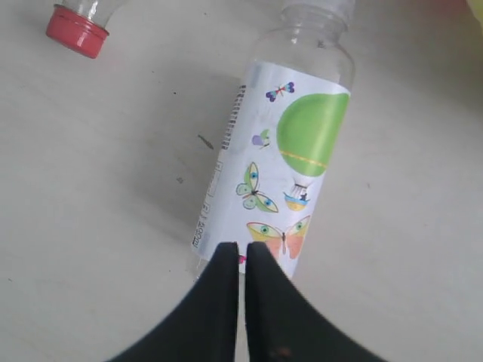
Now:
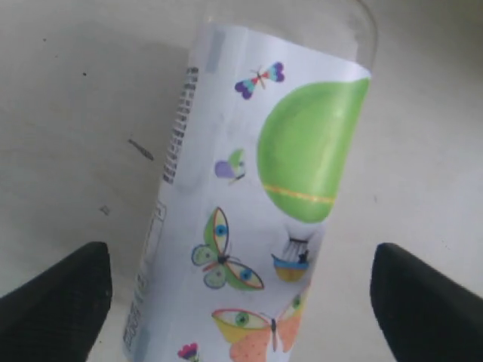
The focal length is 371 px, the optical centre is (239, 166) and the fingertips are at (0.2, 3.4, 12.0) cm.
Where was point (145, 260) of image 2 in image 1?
[208, 195]
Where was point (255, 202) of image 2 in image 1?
[275, 160]
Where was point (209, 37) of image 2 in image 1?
[253, 68]
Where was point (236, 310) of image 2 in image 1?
[261, 223]
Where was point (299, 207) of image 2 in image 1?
[301, 166]
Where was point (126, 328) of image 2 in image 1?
[194, 236]
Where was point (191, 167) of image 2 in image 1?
[238, 139]
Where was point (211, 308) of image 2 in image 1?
[246, 221]
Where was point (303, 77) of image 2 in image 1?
[306, 90]
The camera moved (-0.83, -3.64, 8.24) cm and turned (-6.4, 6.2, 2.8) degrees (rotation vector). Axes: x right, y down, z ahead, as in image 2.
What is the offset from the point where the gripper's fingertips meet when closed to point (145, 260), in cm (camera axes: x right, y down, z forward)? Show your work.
Match in image 1: (208, 195)
Lens distortion: small
With the camera's turn undone = (208, 195) rotated by (6.4, -6.2, -2.8) degrees = (168, 156)
Disparity in y = 156 − 260 = -104 px
Pixels from centre = 156 − 166 = -10 px
Depth = (focal length × move down − pixels from centre × move ahead) ÷ disparity = (371 × (-3.64) − (-10) × 8.24) ÷ (-104) = (-1350.44 − (-82.4)) ÷ (-104) = -1268.04 ÷ (-104) = 12.2 cm
Right of the camera = (x − centre x) × depth ÷ focal length = (145 − 239) × 12.2 ÷ 371 = -3.1 cm
Down from the camera = (y − centre y) × depth ÷ focal length = (260 − 166) × 12.2 ÷ 371 = 3.1 cm
From the fingertips = (right, down, depth) − fingertips = (-3.1, 3.1, 12.2) − (0.2, 3.4, 12.0) = (-3.3, -0.3, 0.2) cm
Between the fingers? maybe
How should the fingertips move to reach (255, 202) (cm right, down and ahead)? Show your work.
Match in image 1: (275, 160)
Lens distortion: small
With the camera's turn undone = (275, 160) rotated by (6.4, -6.2, -2.8) degrees = (233, 118)
Disparity in y = 118 − 202 = -84 px
Pixels from centre = 118 − 166 = -48 px
Depth = (focal length × move down − pixels from centre × move ahead) ÷ disparity = (371 × (-3.64) − (-48) × 8.24) ÷ (-84) = (-1350.44 − (-395.52)) ÷ (-84) = -954.92 ÷ (-84) = 11.4 cm
Right of the camera = (x − centre x) × depth ÷ focal length = (255 − 239) × 11.4 ÷ 371 = 0.5 cm
Down from the camera = (y − centre y) × depth ÷ focal length = (202 − 166) × 11.4 ÷ 371 = 1.1 cm
From the fingertips = (right, down, depth) − fingertips = (0.5, 1.1, 11.4) − (0.2, 3.4, 12.0) = (0.3, -2.3, -0.6) cm
Between the fingers? no
